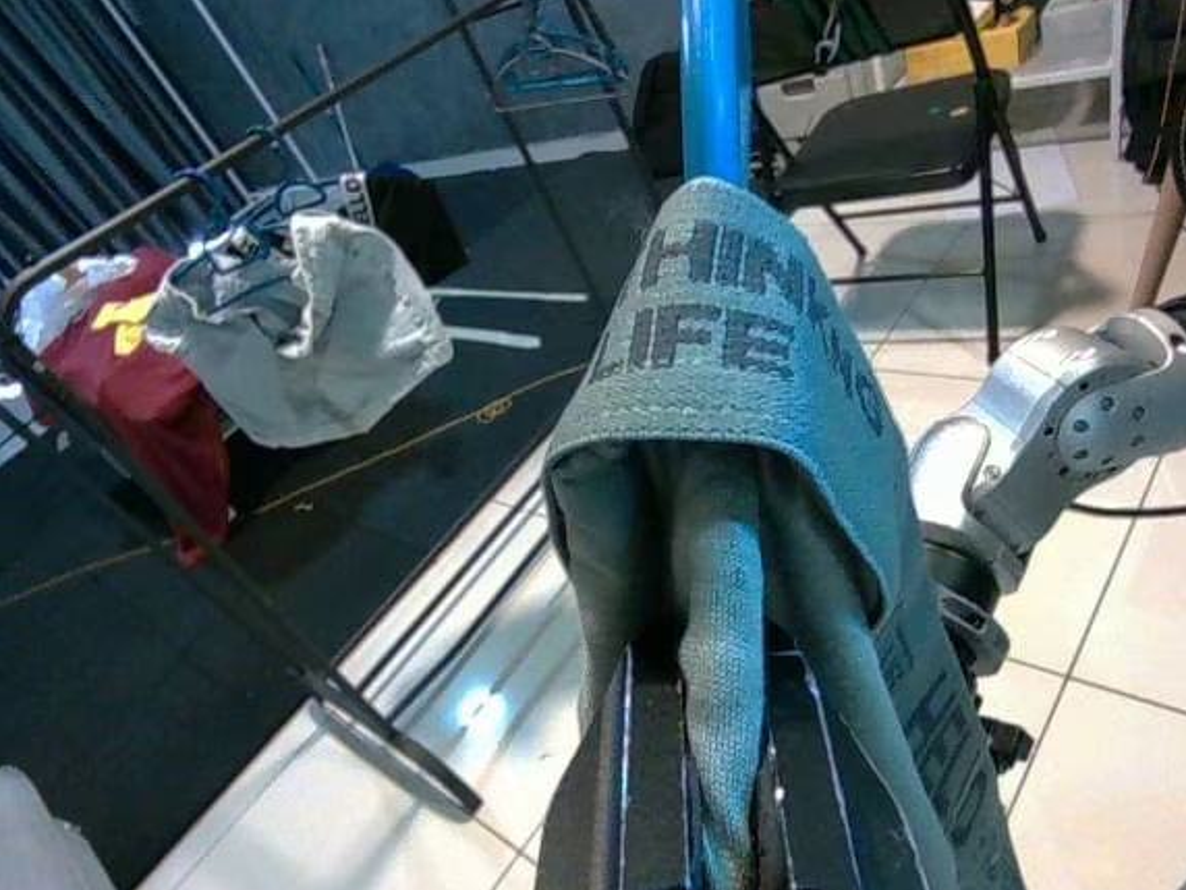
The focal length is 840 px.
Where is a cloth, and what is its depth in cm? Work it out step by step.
Pixel: (307, 345)
Endpoints: (247, 264), (379, 418)
Apparent size = √((379 - 247)² + (418 - 264)²) = 203 px
Physical size ≈ 25.0 cm
Distance from the camera = focal length · physical size / apparent size = 840 · 25.0 / 203 = 103.4 cm
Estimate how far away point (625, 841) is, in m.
0.068
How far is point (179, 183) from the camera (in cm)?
94.8
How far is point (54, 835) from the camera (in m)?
1.119
